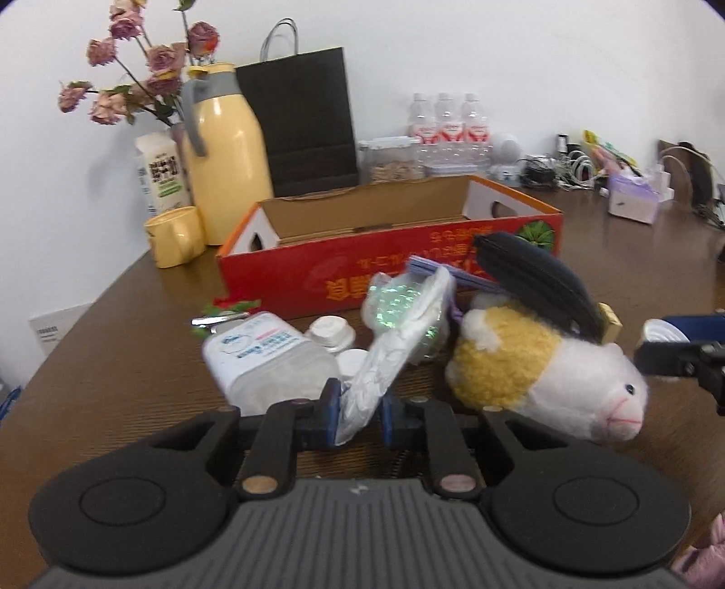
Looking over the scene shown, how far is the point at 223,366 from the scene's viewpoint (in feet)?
0.61

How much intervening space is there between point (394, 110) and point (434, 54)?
0.18 meters

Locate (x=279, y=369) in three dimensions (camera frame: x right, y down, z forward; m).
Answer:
(-0.044, 0.037, 0.180)

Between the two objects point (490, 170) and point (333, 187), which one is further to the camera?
point (490, 170)

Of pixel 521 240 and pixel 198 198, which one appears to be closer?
pixel 521 240

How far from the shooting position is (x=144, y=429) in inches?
7.70

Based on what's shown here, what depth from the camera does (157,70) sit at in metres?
0.40

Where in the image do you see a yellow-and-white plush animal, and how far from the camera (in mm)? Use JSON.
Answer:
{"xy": [544, 372], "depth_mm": 142}

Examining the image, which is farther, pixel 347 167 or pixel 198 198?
pixel 347 167

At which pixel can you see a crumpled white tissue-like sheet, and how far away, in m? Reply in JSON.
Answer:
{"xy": [390, 358], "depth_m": 0.132}

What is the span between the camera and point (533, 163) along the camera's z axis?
0.70 m

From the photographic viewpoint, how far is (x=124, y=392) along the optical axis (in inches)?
9.09

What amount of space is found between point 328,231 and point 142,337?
0.975 ft

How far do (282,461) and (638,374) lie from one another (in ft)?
0.58

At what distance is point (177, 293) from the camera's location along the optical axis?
39.0cm

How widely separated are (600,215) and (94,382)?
2.569 ft

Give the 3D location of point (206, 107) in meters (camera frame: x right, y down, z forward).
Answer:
(-0.240, -0.305, 0.426)

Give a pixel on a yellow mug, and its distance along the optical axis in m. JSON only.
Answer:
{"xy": [175, 236], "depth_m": 0.434}

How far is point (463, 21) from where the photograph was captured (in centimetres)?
56.7

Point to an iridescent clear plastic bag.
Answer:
(399, 304)

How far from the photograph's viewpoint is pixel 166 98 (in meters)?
0.50
